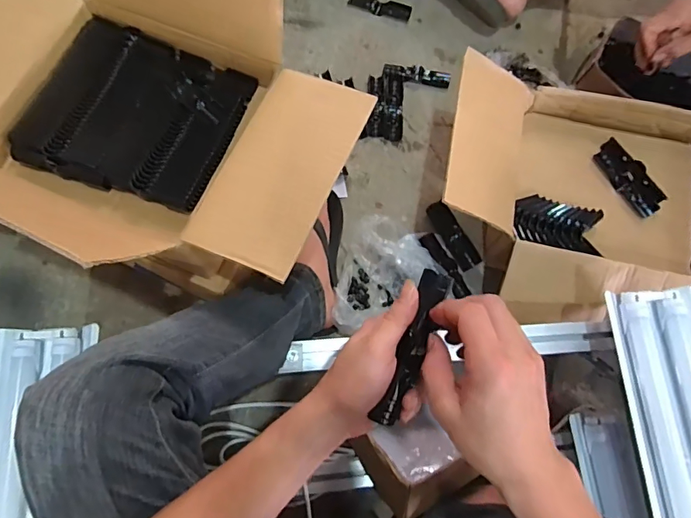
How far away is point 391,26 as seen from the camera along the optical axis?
947mm

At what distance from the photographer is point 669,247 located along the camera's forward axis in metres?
0.75

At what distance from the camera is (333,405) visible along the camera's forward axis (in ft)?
1.15

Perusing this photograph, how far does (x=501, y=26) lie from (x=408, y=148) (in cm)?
35.0

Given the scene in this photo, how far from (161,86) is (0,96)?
8.00 inches

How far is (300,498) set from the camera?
67.0 centimetres

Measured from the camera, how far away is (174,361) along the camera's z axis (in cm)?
43.6

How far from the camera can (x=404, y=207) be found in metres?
0.85

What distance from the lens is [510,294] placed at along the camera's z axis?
2.319 feet

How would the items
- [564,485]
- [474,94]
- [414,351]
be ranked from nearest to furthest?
[564,485], [414,351], [474,94]

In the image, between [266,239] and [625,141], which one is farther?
[625,141]

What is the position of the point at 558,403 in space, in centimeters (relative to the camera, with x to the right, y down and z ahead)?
(35.7, 24.1, 78.1)

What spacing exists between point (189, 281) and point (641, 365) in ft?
1.99

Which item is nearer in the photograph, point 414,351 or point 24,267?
point 414,351

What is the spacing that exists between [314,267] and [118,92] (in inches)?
14.43

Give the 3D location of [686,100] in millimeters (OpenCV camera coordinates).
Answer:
(630, -294, 866)

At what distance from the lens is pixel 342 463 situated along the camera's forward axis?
690 millimetres

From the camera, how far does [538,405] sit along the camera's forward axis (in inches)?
12.35

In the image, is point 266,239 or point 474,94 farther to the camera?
point 474,94

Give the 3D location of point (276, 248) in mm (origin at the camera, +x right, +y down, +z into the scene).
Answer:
(-77, -12, 512)

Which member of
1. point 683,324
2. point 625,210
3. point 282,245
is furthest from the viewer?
point 625,210

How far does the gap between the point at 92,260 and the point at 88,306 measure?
441mm

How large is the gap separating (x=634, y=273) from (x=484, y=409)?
0.51 meters
